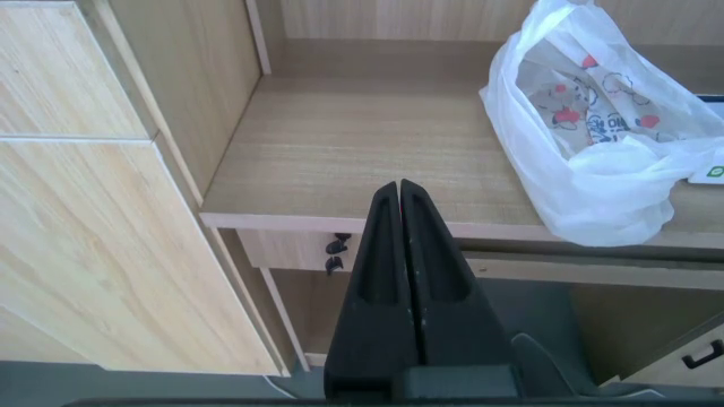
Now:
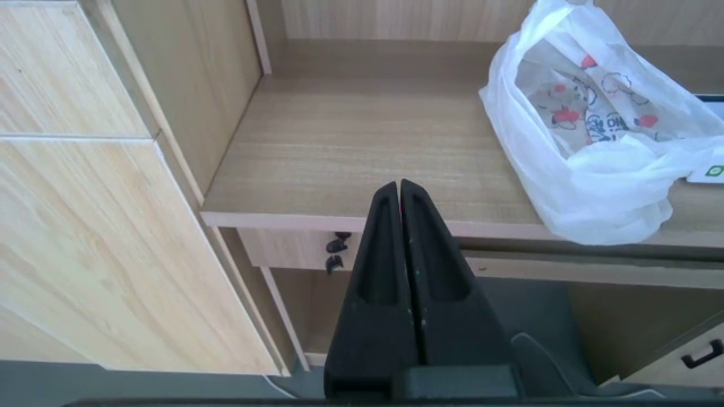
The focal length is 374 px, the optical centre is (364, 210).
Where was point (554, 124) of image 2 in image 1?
[555, 125]
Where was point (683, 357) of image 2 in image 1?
[684, 358]
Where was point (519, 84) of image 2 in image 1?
[520, 84]
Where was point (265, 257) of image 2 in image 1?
[265, 258]
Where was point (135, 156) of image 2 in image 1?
[133, 157]
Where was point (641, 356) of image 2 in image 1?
[642, 357]
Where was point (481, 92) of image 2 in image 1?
[481, 92]
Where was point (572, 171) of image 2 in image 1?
[574, 172]
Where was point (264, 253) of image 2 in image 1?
[263, 254]
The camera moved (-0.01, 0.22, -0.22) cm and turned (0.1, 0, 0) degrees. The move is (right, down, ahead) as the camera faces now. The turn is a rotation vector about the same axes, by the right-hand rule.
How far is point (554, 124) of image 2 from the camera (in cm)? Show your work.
In image 1: (555, 125)
Lens distortion: small
Corrected for the turn = (555, 125) rotated by (-0.1, 0, 0) degrees = (555, 126)
Parallax in y = 126 - 124 = 2 px, too small to triangulate
Depth ≈ 56.8 cm
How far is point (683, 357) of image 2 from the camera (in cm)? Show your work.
In image 1: (684, 358)
Lens distortion: small
Corrected for the turn = (684, 358) rotated by (-0.1, 0, 0) degrees = (684, 359)
Parallax in y = 359 - 357 = 2 px, too small to triangulate
Depth ≈ 77.5 cm
